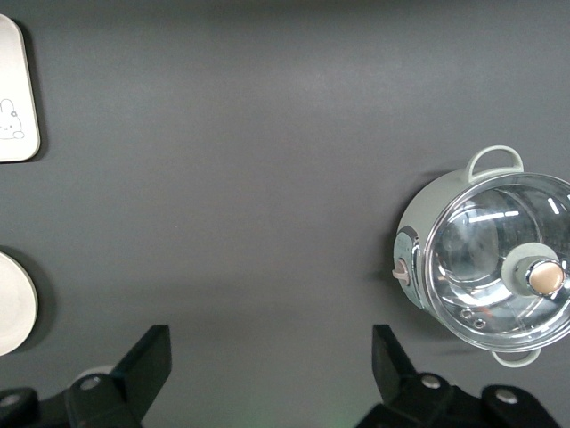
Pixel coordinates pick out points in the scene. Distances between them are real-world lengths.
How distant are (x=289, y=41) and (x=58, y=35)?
0.36 meters

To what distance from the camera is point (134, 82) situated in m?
0.54

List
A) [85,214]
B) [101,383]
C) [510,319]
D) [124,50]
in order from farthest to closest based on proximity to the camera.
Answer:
[85,214], [124,50], [510,319], [101,383]

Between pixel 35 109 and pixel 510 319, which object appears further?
pixel 35 109

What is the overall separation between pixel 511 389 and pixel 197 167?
527mm

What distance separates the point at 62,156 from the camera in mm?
562

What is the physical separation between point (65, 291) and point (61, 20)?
442mm

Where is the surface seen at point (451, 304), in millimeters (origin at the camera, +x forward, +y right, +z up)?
(456, 219, -119)

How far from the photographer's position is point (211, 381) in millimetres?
618

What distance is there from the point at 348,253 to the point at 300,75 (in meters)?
0.30

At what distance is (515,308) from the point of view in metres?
0.48

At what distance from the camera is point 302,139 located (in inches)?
21.85

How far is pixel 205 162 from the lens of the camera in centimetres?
56.2

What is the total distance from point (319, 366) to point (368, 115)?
438mm

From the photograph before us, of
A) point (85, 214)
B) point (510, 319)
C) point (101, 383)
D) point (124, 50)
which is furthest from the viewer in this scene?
point (85, 214)

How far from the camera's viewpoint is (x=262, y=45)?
53.5cm

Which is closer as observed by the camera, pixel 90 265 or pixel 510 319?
pixel 510 319

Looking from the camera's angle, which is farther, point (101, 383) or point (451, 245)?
point (451, 245)

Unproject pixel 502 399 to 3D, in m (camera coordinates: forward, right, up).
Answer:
(0.093, 0.059, -0.050)

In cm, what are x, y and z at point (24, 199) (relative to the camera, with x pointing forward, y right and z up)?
(57.3, -44.1, 2.7)

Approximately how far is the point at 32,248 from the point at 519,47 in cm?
86.2

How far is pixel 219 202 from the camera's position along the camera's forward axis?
0.57 metres

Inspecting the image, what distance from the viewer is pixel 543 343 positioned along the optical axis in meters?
0.45
